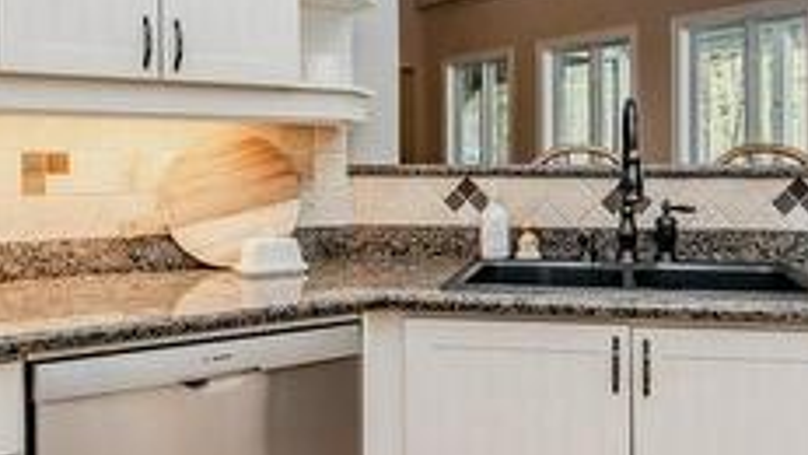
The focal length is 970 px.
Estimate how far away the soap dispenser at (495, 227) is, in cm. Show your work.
Opposite edges: (495, 200), (495, 260)
Actual span ≈ 15.1 cm
Span in the image = 260 - 200 = 60 px
Distance = focal length × actual span / span in the image = 970 × 15.1 / 60 = 244.1 cm
